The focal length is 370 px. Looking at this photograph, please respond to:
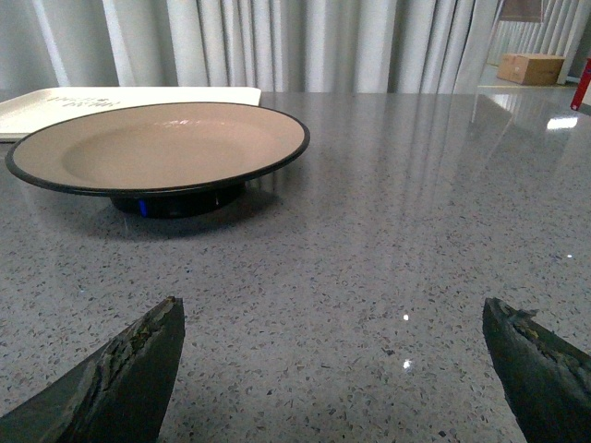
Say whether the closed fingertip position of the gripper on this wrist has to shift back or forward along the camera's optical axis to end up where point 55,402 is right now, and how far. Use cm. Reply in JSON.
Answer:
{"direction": "back", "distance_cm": 3.8}

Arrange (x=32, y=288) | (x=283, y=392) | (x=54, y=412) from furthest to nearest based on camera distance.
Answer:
(x=32, y=288)
(x=283, y=392)
(x=54, y=412)

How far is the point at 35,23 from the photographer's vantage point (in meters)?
0.66

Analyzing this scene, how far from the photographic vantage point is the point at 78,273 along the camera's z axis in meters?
0.22

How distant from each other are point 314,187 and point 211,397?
0.695ft

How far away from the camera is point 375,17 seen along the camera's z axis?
646mm

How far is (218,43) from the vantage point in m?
0.66

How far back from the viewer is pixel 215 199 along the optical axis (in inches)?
11.53

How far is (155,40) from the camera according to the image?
26.69 inches

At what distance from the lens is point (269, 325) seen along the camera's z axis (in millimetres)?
184

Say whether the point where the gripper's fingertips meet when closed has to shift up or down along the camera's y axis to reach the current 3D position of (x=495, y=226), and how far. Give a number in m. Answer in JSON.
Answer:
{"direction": "up", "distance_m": 0.022}

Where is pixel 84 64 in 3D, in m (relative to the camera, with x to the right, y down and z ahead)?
(-0.399, -0.306, 0.687)

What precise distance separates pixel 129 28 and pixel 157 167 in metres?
0.46

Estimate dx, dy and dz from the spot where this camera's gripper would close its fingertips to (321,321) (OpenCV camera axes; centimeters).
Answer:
(0.5, 2.6, 8.6)

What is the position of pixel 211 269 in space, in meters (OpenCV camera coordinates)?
(-0.051, 0.026, 0.223)

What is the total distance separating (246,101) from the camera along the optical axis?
1.920 ft

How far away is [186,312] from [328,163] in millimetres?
236

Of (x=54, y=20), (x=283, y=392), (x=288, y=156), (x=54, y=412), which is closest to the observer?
(x=54, y=412)

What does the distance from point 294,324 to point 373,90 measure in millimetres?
626

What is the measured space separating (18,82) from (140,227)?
684 mm

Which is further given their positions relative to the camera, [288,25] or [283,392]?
[288,25]

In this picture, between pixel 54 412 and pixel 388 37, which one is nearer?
pixel 54 412

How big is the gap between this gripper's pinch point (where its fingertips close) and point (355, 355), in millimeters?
80

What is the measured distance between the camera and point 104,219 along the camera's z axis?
10.83 inches

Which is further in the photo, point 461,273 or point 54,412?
point 461,273

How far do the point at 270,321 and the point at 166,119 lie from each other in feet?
0.90

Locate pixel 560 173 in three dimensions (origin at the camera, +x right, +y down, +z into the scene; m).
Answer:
(0.263, -0.053, 0.362)
